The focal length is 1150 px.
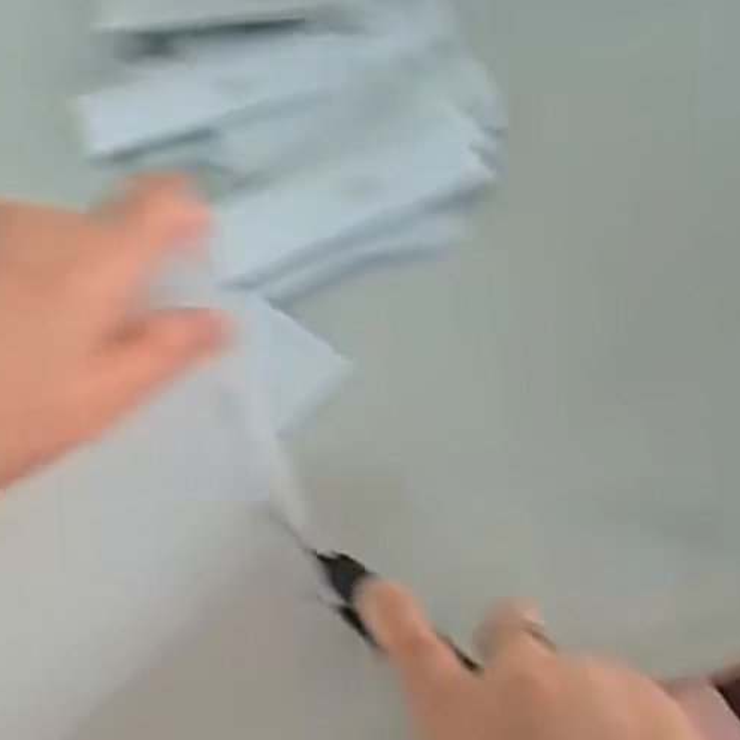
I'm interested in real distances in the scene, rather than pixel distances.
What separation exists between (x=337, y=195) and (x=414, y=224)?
0.038m

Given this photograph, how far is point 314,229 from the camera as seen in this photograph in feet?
1.725

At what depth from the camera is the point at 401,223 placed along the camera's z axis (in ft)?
1.730

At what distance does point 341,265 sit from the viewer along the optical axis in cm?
52.9

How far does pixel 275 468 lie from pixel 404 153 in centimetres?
17.5

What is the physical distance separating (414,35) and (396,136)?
0.314 ft

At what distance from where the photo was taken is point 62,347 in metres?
0.290

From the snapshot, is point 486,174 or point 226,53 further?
point 226,53

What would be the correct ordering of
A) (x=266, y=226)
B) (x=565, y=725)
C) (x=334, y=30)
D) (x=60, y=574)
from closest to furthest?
(x=565, y=725), (x=60, y=574), (x=266, y=226), (x=334, y=30)

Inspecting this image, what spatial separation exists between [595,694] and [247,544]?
160 mm

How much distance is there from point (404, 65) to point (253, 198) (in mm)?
114

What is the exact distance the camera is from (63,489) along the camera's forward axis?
0.427 metres

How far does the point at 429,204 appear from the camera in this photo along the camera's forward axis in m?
0.527

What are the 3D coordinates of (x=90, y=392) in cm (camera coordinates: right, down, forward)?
(-7.0, 0.6, 29.8)

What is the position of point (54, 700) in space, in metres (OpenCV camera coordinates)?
(-0.112, 0.117, 0.419)

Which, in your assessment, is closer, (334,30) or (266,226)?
(266,226)

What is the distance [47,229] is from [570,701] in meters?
0.191

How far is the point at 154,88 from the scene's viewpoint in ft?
1.955

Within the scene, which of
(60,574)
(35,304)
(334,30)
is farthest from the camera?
(334,30)

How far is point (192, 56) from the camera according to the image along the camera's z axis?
610 millimetres

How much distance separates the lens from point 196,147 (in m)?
0.565

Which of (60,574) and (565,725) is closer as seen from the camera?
(565,725)

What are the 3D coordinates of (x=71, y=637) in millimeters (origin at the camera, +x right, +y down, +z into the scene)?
(-107, 96, 422)
